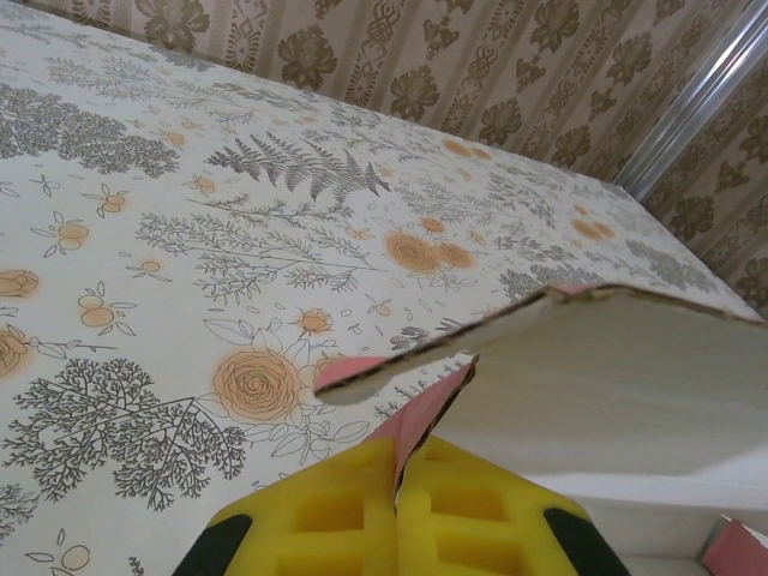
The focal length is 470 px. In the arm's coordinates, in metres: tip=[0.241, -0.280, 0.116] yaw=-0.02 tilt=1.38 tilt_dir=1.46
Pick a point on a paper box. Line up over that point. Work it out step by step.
Paper box: pixel (619, 396)
Spot straight below the gripper: (397, 459)
Offset right in the picture ≈ 0.044 m
Offset up in the picture ≈ 0.013 m
Picture right, in the arm's axes = (cos(yaw), sin(yaw)) = (cos(-0.02), sin(-0.02)) = (1.000, -0.020)
Picture up, in the arm's axes = (-sin(yaw), cos(yaw)) = (0.020, 1.000)
Move = offset right × picture right + offset up × picture up = 0.044 × (1.000, -0.020) + 0.013 × (0.020, 1.000) = (0.044, 0.012) m
Target = tip + move = (0.241, -0.280) + (0.044, 0.012) = (0.285, -0.268) m
Length of the move = √(0.044² + 0.012²) = 0.046 m
Lined up before the move (within 0.02 m)? 0.046 ≥ 0.02, so no
